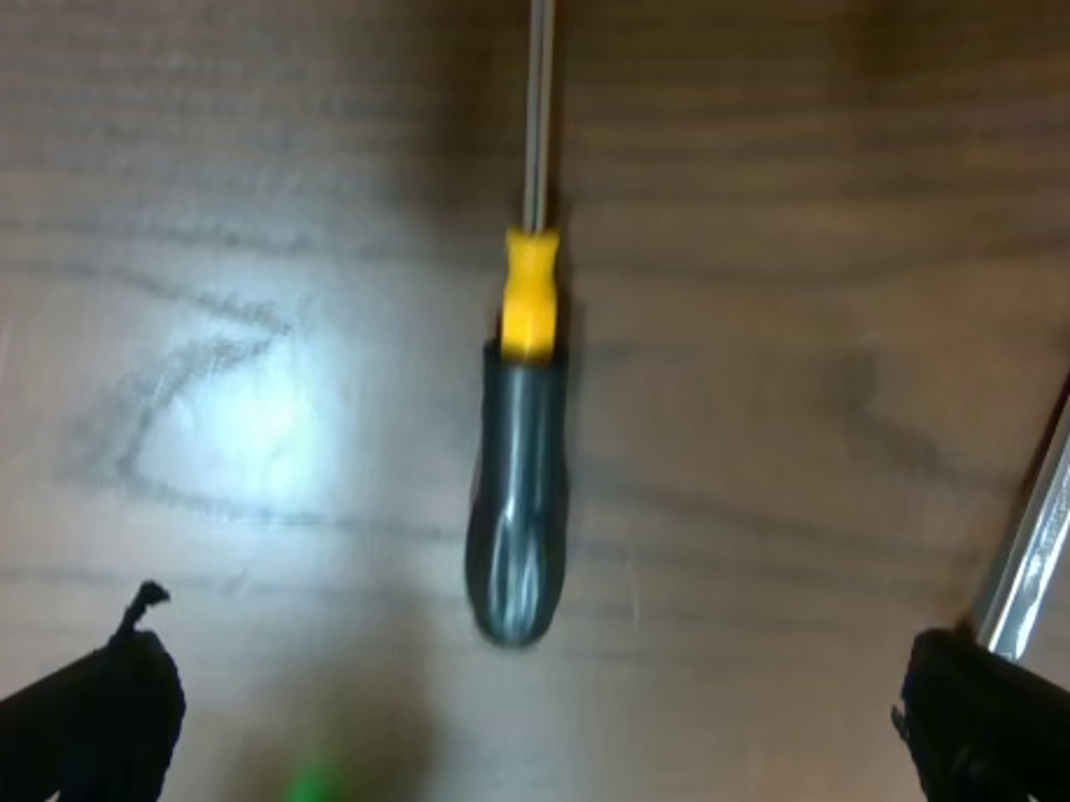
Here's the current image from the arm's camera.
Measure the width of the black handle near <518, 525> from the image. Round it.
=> 0.02 m.
